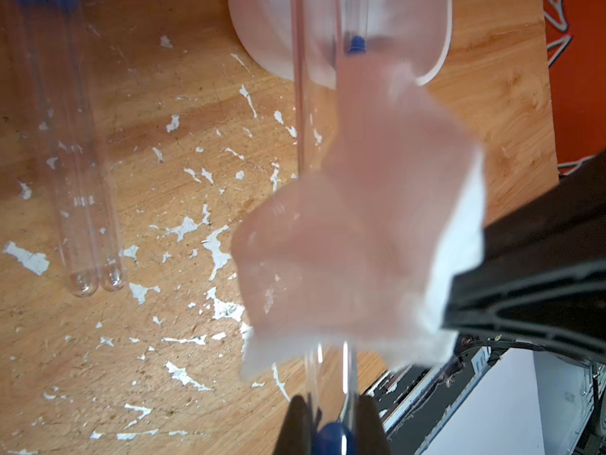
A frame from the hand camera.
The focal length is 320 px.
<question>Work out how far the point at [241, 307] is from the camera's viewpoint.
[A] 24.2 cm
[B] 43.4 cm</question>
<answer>A</answer>
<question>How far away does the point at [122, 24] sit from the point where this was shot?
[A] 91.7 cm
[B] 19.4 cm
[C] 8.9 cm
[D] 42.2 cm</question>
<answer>B</answer>
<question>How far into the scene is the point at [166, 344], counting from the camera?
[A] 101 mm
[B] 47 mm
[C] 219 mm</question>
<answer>C</answer>
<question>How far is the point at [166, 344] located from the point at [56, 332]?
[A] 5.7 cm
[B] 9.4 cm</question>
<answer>A</answer>
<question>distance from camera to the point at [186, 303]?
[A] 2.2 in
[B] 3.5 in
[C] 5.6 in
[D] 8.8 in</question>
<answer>D</answer>
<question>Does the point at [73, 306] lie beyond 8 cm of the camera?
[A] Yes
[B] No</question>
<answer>A</answer>
